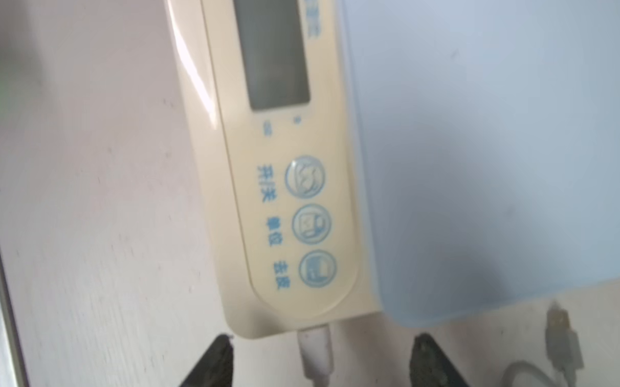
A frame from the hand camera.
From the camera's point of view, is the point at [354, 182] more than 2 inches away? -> Yes.
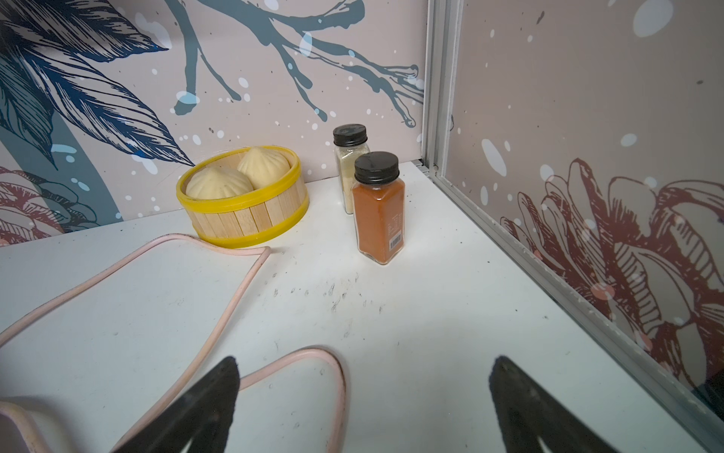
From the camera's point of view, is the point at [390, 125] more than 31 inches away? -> No.
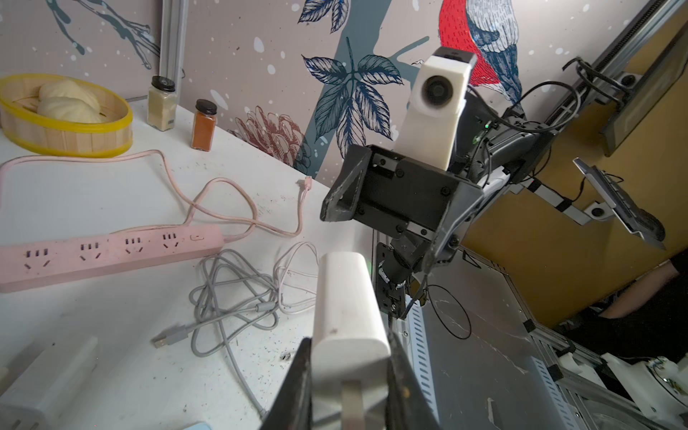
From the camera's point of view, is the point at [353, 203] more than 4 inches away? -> Yes.
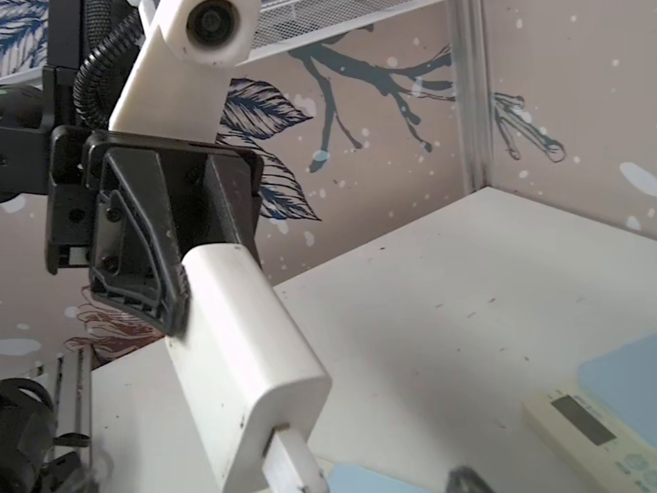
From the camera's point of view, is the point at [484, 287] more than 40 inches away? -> No.
